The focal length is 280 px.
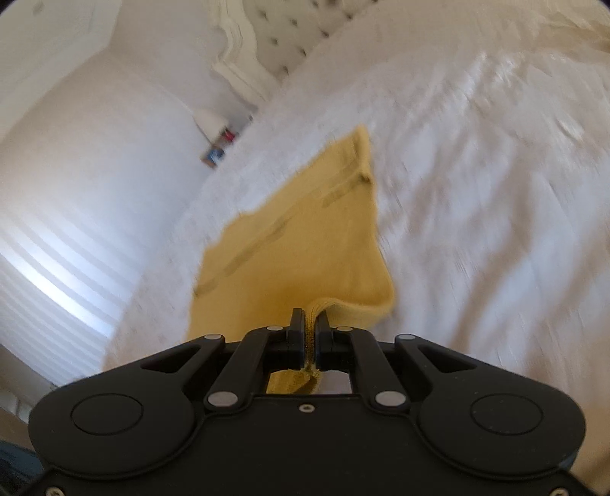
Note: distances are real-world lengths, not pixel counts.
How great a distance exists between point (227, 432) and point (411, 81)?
0.569 meters

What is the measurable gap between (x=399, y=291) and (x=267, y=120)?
3.822 feet

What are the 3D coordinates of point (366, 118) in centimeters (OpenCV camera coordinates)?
(10.5, -25.5, 48.5)

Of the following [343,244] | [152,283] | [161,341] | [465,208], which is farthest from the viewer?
[152,283]

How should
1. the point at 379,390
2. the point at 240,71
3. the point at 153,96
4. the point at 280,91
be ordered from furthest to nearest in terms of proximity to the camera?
1. the point at 153,96
2. the point at 240,71
3. the point at 280,91
4. the point at 379,390

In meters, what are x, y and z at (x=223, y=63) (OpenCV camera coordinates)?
(-0.546, -1.183, 1.417)

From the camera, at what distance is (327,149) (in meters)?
0.507

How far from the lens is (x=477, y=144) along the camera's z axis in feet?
0.760

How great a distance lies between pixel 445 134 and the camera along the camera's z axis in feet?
0.925

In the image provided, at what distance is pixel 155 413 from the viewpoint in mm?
47

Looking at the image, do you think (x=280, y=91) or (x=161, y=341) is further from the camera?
(x=280, y=91)

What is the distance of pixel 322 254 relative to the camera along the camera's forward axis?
0.326 meters

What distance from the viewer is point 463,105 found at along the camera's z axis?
0.284 meters

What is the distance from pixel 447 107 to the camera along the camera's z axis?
0.308m

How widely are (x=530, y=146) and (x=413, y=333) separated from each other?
0.627 ft

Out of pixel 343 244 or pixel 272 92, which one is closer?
pixel 343 244

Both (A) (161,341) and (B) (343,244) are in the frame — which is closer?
(B) (343,244)

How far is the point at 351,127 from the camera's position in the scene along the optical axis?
505mm

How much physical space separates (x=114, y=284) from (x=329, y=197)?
1671 mm

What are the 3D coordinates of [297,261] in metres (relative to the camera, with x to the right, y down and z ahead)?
(-0.016, 0.011, 0.353)

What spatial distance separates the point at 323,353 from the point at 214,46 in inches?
76.23

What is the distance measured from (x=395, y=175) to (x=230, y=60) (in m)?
1.650

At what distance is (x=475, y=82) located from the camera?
0.944ft
